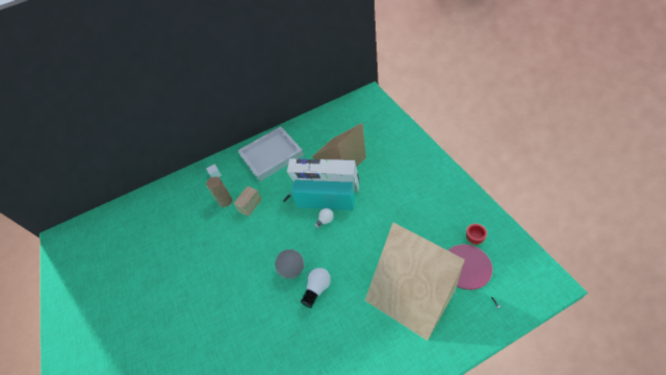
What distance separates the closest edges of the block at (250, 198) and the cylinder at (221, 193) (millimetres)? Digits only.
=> 33
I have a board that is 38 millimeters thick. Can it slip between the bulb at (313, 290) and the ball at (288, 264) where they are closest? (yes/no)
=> No.
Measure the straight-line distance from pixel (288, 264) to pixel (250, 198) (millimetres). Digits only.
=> 202
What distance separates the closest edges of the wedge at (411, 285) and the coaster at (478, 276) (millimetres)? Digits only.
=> 11
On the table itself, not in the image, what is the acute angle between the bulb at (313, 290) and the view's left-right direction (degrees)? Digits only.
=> 63
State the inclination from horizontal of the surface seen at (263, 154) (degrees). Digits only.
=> 0
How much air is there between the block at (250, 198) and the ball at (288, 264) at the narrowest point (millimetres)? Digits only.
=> 147
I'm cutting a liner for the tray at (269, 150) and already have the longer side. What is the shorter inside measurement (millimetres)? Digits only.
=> 96
